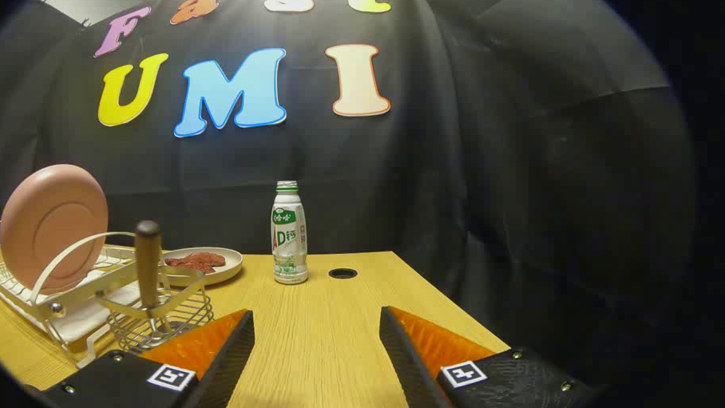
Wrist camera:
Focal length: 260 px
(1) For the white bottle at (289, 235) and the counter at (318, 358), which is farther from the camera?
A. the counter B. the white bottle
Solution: B.
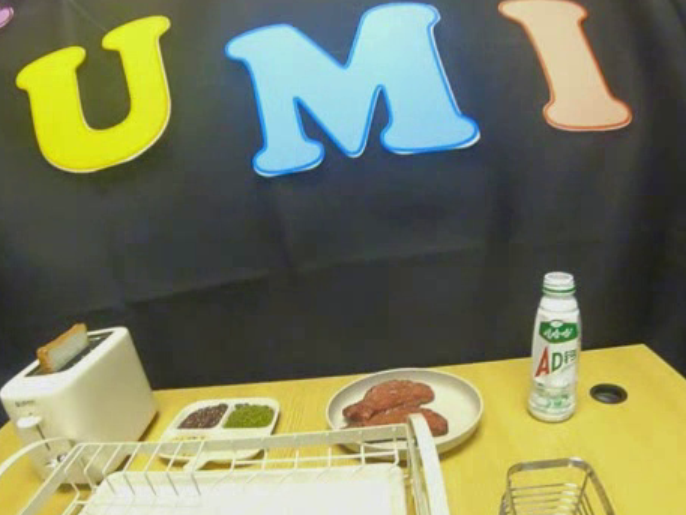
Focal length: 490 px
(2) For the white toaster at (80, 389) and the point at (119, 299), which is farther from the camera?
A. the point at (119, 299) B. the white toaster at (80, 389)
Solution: A.
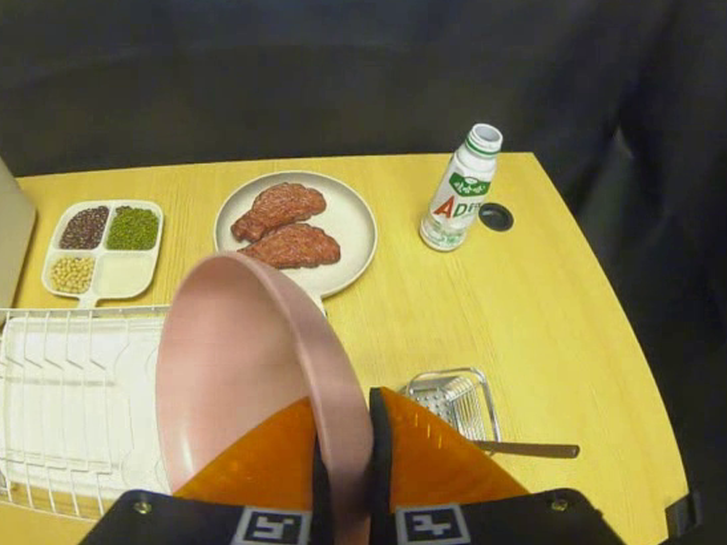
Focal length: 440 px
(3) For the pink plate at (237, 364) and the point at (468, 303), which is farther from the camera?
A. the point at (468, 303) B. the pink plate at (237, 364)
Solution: A.
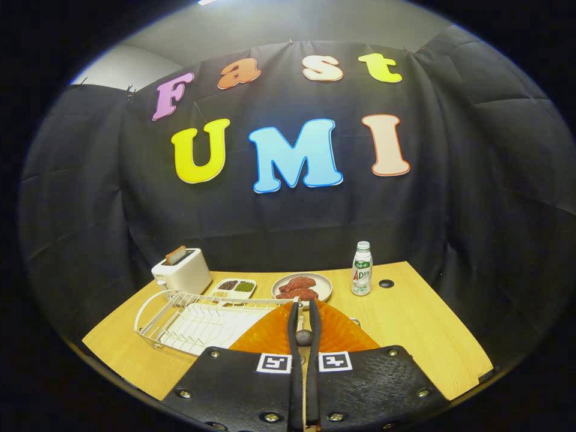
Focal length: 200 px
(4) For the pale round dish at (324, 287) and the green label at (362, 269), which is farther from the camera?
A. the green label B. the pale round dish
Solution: B.
